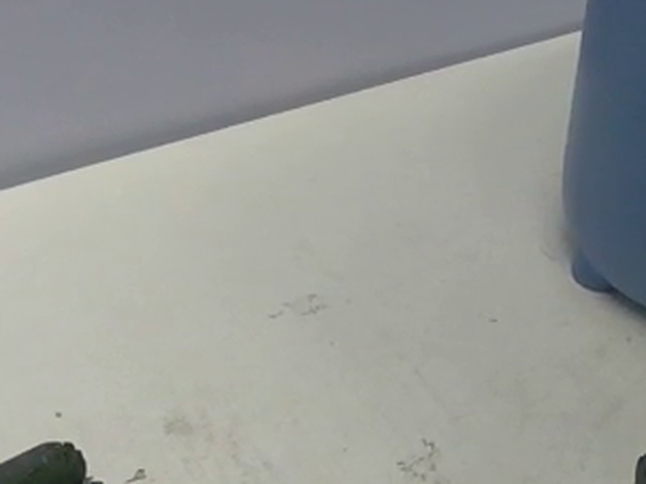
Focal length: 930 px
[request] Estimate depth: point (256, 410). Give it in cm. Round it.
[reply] 53
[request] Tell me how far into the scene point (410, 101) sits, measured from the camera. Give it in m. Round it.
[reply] 0.78
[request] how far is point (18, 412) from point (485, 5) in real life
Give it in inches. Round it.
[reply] 20
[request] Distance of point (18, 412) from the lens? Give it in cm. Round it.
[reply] 52
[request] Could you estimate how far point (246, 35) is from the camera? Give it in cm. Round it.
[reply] 72
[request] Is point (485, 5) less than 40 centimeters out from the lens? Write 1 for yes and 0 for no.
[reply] 0
